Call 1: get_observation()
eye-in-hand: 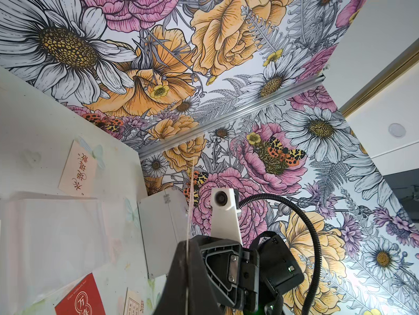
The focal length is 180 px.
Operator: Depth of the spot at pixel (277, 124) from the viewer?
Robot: 85.5 centimetres.
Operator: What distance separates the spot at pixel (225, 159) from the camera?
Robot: 84.2 centimetres.
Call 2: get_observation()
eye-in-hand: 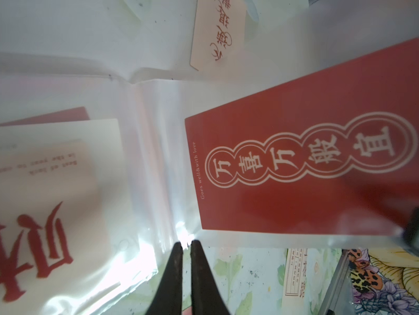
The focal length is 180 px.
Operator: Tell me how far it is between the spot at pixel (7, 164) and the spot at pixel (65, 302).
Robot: 7.9 centimetres.
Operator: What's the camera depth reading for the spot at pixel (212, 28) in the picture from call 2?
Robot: 21.8 centimetres.
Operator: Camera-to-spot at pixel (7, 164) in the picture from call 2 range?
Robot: 7.7 centimetres.
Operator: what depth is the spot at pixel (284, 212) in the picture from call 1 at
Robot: 76.7 centimetres.
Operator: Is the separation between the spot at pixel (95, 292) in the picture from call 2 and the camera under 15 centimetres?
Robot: Yep.
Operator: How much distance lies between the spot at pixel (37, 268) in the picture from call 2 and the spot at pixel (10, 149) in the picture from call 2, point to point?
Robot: 6.1 centimetres.
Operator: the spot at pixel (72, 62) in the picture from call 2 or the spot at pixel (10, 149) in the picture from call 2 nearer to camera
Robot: The spot at pixel (10, 149) in the picture from call 2.
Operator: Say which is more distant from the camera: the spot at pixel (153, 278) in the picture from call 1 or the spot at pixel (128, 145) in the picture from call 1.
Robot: The spot at pixel (128, 145) in the picture from call 1.
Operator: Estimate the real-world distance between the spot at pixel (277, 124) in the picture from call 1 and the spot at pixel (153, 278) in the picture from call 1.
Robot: 76.5 centimetres.
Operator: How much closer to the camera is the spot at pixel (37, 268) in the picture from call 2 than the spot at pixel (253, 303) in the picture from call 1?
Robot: 13.5 centimetres.
